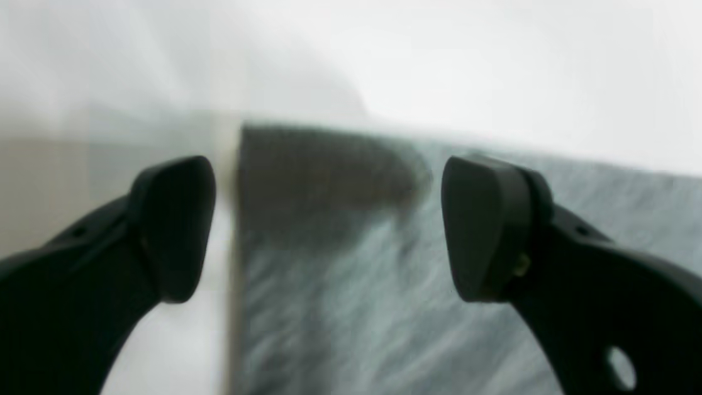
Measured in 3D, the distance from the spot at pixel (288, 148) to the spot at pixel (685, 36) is 22.9 cm.
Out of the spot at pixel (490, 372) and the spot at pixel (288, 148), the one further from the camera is the spot at pixel (490, 372).
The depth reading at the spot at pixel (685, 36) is 19.3 cm.
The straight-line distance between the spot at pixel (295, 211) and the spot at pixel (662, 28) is 21.9 cm.
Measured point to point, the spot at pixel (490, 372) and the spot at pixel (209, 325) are 12.5 cm apart.
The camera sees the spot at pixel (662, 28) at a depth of 18.8 cm.
